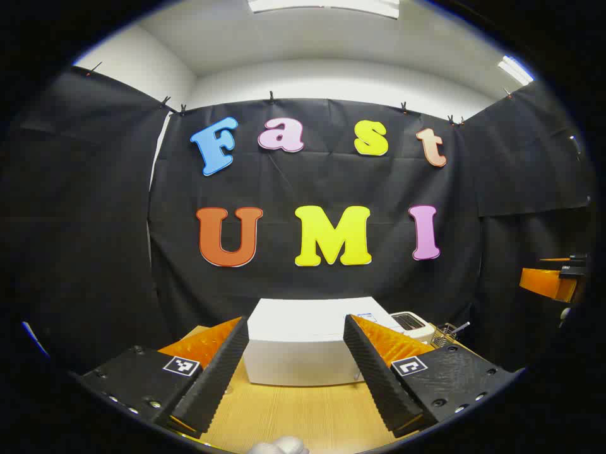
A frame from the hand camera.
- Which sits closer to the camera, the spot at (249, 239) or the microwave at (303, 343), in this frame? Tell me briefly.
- Going with the microwave at (303, 343).
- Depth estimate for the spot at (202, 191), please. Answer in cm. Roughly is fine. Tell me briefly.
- 85 centimetres.
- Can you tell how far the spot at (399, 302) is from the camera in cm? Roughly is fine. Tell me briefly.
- About 85 centimetres.
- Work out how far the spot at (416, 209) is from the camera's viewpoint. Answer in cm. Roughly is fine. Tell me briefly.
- Approximately 88 centimetres.
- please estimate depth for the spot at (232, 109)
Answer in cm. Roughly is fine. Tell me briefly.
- Somewhere near 92 centimetres.
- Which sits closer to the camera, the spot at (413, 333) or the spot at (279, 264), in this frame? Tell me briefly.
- The spot at (413, 333) is nearer the lens.
